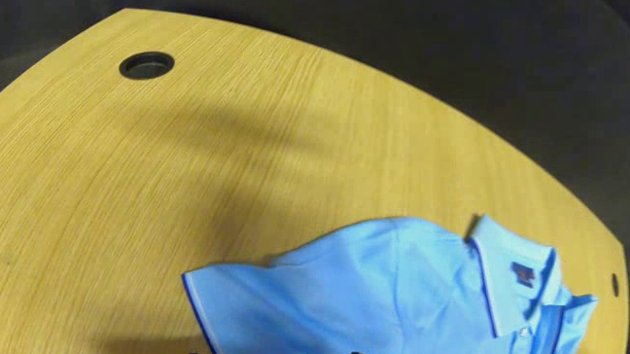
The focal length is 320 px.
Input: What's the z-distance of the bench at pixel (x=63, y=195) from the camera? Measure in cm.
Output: 16.0 cm
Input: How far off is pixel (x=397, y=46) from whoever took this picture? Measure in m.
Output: 0.341 m
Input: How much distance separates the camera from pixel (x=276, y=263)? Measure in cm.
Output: 19.3 cm
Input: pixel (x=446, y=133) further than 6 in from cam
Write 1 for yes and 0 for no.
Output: 1
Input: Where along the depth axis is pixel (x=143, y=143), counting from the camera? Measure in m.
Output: 0.208 m
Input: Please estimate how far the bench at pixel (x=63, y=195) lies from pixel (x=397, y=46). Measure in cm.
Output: 37.7 cm
